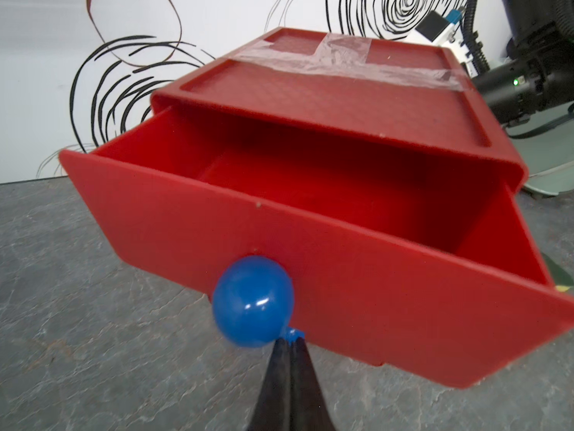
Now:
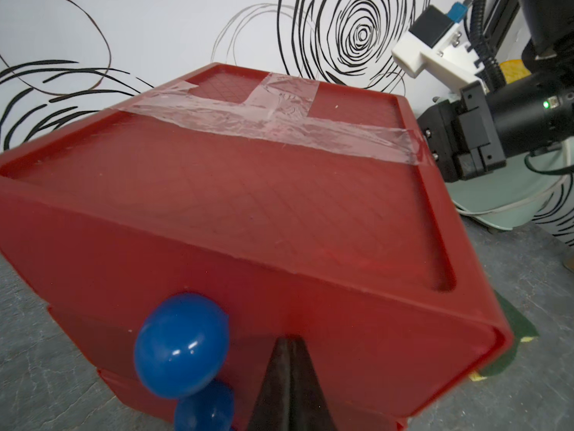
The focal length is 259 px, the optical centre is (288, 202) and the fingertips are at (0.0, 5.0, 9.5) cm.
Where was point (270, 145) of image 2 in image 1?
[343, 80]
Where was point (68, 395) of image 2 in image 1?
[166, 295]
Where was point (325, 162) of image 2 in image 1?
[386, 93]
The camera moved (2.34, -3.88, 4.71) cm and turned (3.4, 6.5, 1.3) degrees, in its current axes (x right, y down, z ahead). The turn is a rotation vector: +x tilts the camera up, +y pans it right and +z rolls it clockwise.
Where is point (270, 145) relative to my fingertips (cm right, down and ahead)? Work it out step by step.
In image 1: (343, 80)
Lens distortion: small, but non-square pixels can throw off triangulation
Depth ≈ 13.7 cm
Right of the camera ≈ -1.0 cm
Down from the camera ≈ -2.8 cm
From the fingertips = (right, down, depth) − fingertips = (-1.0, -2.8, 13.7) − (0.0, 5.0, 9.5) = (-1.0, -7.8, 4.2) cm
Would the fingertips close on that exact spot? no
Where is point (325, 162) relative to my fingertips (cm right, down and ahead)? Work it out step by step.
In image 1: (386, 93)
Lens distortion: small, but non-square pixels can throw off triangulation
Depth ≈ 13.0 cm
Right of the camera = (x − centre x) × depth / focal length = (325 − 288) × 13.0 / 259 = 1.9 cm
Down from the camera = (y − centre y) × depth / focal length = (162 − 202) × 13.0 / 259 = -2.0 cm
From the fingertips = (right, down, depth) − fingertips = (1.9, -2.0, 13.0) − (0.0, 5.0, 9.5) = (1.9, -7.0, 3.5) cm
Would the fingertips close on that exact spot? no
